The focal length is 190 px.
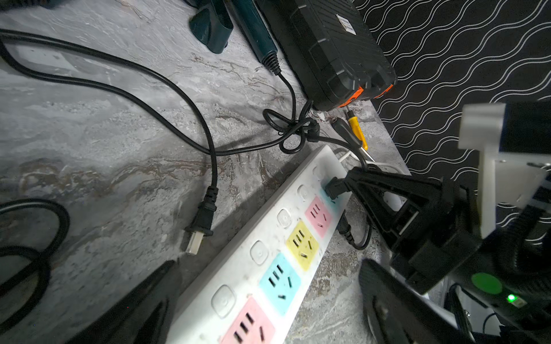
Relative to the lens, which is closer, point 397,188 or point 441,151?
point 397,188

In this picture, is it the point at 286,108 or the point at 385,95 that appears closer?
the point at 286,108

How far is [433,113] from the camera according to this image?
0.52 meters

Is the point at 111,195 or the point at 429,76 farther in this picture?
the point at 429,76

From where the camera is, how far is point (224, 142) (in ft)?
0.72

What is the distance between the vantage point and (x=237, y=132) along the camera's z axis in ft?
0.77

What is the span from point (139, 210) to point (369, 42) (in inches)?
23.18

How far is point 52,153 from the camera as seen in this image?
13.4 cm

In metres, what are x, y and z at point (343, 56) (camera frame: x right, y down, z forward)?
(0.126, -0.172, 0.333)

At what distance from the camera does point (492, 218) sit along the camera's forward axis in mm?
149

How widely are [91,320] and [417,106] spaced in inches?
28.16

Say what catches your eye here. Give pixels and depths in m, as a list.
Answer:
- strip (263, 268): 0.153 m
- loose plug (201, 220): 0.159 m

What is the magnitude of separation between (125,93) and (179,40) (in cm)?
10.3

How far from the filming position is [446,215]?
0.583 ft

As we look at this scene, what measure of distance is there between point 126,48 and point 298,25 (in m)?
0.26

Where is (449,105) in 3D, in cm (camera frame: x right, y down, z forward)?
(45.9, -13.7, 49.4)

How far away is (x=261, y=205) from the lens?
8.57 inches

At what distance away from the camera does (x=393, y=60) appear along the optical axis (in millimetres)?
562
